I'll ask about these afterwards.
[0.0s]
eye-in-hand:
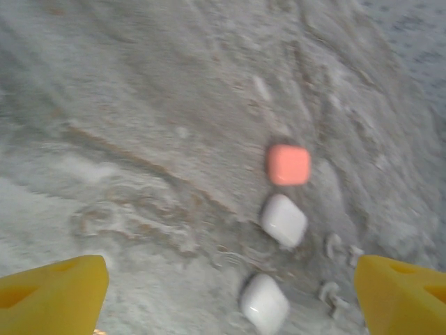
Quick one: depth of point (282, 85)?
0.323 metres
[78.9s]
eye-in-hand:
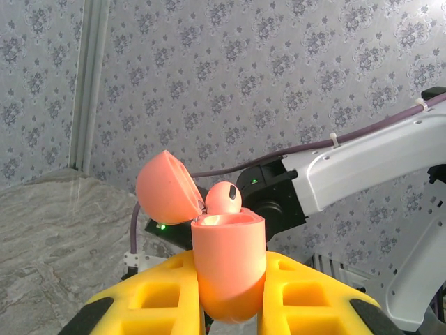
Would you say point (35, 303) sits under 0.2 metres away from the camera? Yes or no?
no
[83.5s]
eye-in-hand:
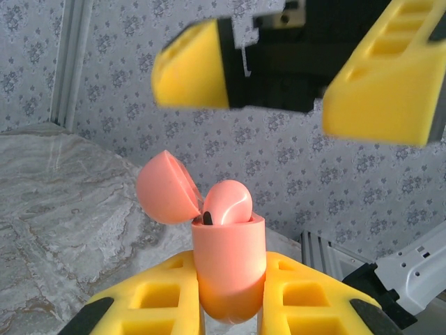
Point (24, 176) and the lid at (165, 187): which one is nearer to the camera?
the lid at (165, 187)
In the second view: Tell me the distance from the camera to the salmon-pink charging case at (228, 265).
0.070 metres
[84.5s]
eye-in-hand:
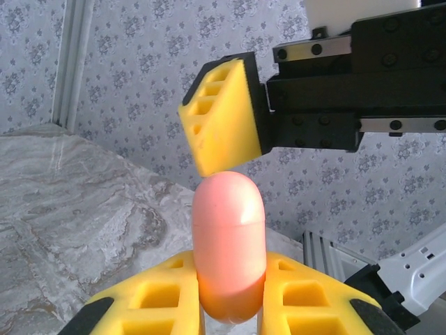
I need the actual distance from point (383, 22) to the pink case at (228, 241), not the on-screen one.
0.121 metres
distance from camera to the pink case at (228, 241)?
0.070 metres
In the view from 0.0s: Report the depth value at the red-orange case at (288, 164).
0.294 metres
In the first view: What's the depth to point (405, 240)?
0.548 metres
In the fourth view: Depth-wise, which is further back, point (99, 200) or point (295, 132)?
point (99, 200)
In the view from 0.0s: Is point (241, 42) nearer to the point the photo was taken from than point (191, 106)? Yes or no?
no
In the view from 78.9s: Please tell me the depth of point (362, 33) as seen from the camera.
0.574 metres
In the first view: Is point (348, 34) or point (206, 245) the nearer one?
point (206, 245)
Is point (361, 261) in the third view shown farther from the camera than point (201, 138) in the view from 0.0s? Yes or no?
yes
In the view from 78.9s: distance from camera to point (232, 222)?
0.089 metres
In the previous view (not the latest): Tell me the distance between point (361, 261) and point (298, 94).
0.661 metres
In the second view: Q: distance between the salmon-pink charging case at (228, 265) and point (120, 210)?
0.642 metres
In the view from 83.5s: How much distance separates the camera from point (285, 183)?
0.695 metres
